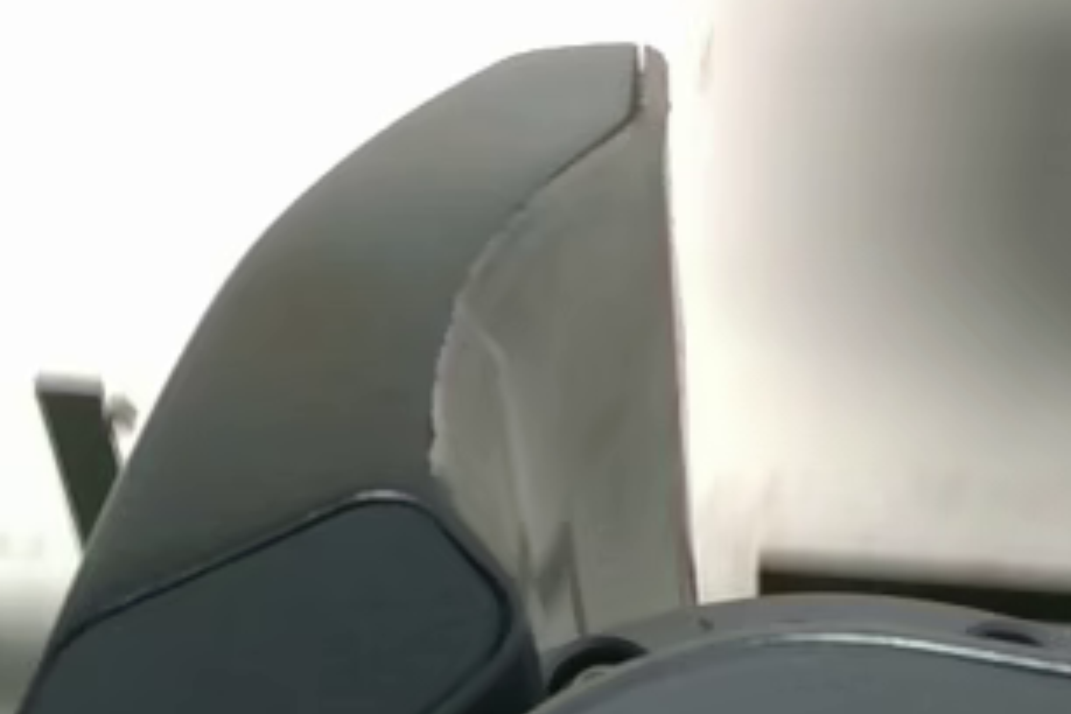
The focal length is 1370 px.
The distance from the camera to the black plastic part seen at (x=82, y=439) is 36.5 centimetres.
